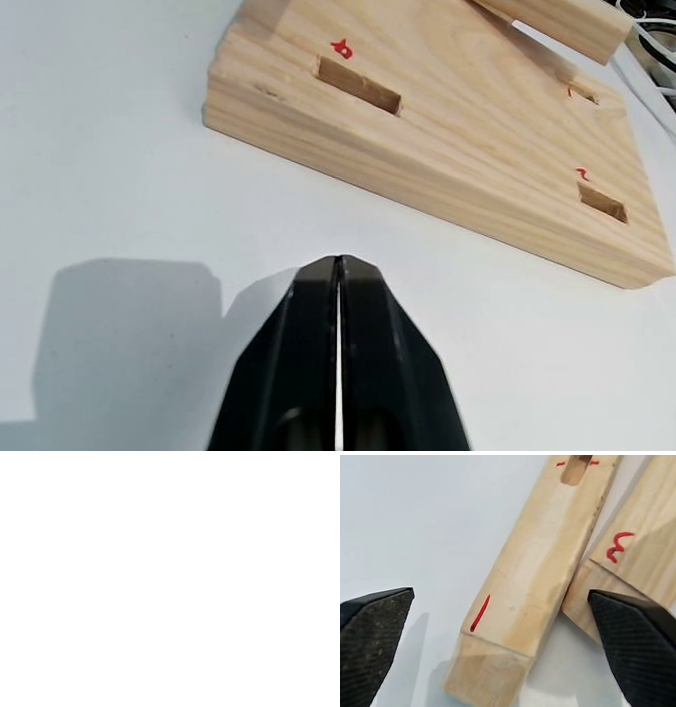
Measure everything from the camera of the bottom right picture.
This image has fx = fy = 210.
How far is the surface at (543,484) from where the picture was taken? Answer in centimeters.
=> Approximately 11.8 cm.
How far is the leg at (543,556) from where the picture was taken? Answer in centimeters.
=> Approximately 10.1 cm.
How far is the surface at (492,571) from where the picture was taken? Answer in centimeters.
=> Approximately 10.3 cm.
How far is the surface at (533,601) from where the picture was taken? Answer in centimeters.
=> Approximately 9.3 cm.
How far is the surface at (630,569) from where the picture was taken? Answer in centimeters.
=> Approximately 9.6 cm.
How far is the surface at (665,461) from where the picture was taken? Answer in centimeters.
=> Approximately 10.4 cm.
